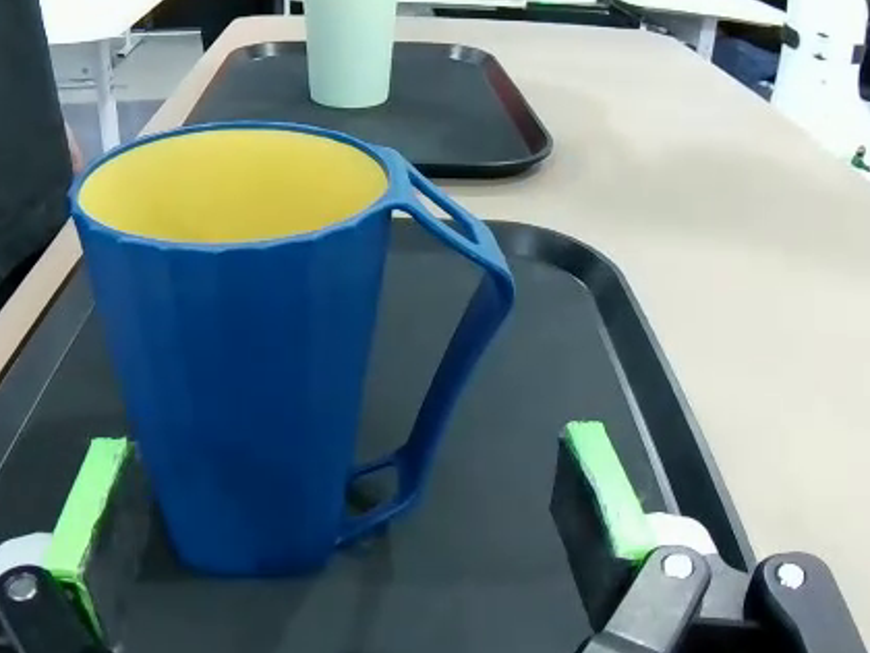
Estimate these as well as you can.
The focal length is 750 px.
Rejecting the object shown higher in the frame, which of the mug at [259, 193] or the handle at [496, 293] would be chosen?
The handle.
If the handle is dragged toward the mug, which side of the handle trails, right or left?
Right.
If you scanned the image starting at its right edge, which would you reach last, the mug or the handle?
The mug.
